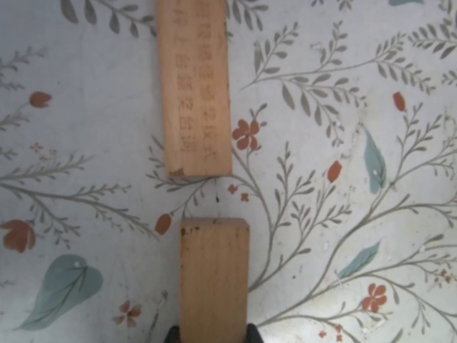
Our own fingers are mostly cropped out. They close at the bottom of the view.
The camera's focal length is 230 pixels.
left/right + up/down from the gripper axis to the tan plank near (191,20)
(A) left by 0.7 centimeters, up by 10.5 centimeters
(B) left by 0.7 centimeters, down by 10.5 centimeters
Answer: (A)
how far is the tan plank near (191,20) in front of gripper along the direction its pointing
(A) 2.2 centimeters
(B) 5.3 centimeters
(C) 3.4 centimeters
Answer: (C)
